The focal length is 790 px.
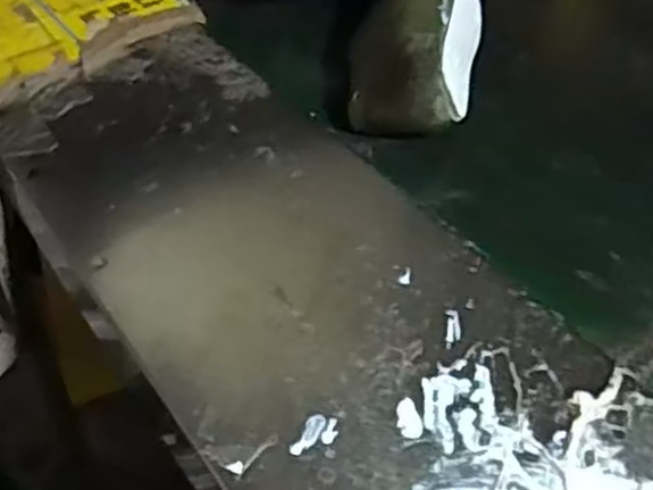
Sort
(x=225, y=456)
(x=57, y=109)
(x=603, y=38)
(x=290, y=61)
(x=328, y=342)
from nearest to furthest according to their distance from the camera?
1. (x=225, y=456)
2. (x=328, y=342)
3. (x=57, y=109)
4. (x=290, y=61)
5. (x=603, y=38)

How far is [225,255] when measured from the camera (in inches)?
19.84

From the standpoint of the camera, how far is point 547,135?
627mm

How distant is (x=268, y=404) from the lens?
16.82 inches

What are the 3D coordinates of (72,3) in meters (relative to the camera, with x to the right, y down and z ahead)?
(-0.238, -0.226, 0.711)

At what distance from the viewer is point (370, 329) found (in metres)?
0.462

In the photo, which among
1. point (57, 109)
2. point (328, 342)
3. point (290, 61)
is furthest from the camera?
point (290, 61)

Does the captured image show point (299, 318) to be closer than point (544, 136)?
Yes

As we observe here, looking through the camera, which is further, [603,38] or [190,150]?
[603,38]

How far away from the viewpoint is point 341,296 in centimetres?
47.9

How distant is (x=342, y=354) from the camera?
0.450 metres

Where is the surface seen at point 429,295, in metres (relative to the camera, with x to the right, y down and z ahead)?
(0.060, 0.030, 0.484)

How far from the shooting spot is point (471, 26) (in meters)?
0.684

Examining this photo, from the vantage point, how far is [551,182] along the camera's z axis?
594mm

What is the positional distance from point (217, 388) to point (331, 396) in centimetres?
6.2

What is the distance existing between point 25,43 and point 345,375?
0.423 meters

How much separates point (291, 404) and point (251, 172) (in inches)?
7.76

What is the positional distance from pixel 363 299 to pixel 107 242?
6.79 inches

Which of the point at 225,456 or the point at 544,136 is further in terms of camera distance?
the point at 544,136

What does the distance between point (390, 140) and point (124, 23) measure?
268 mm

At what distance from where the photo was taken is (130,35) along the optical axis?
2.222 feet

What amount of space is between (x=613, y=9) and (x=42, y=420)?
73.3cm

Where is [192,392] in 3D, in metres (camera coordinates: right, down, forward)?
(-0.074, 0.081, 0.427)
